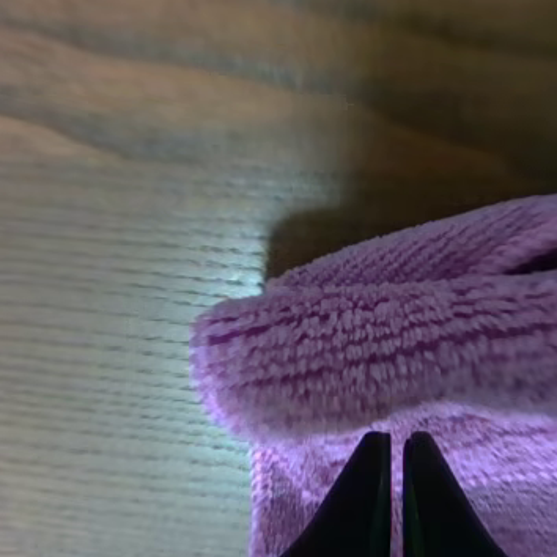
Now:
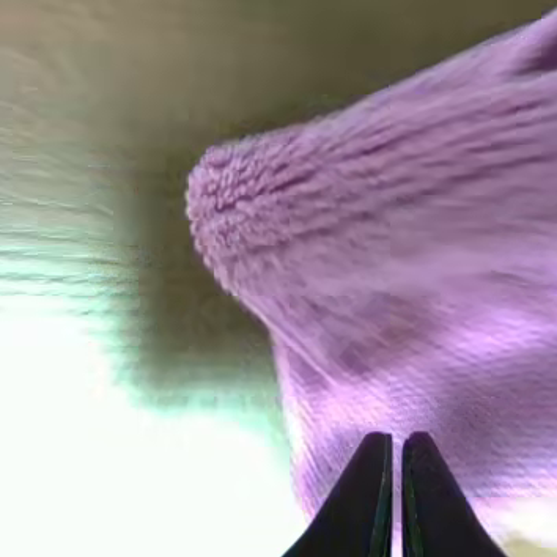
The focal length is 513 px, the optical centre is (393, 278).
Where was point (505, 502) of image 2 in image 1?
out of view
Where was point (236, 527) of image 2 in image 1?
out of view
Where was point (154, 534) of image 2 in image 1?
out of view
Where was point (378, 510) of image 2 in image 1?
on the gripper
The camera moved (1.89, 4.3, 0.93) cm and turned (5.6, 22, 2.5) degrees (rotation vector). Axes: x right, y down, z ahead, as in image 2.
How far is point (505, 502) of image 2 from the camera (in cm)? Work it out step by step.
Match in image 1: out of view, so can't triangulate
Estimated depth ~ 11.9 cm
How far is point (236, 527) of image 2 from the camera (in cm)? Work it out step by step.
Match in image 1: out of view, so can't triangulate
Estimated depth ~ 12.1 cm
